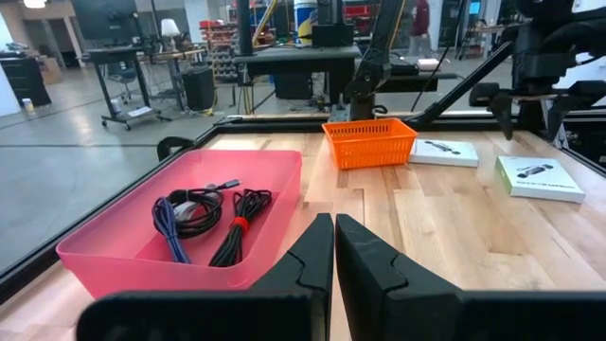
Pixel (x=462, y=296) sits 3.6 centimeters from the camera.
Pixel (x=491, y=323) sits 3.6 centimeters from the camera.
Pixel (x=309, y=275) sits 6.3 centimeters from the camera.
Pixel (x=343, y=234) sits 8.8 centimeters from the camera.
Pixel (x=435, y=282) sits 6.0 centimeters from the camera.
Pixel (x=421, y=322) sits 4.4 centimeters from the camera.
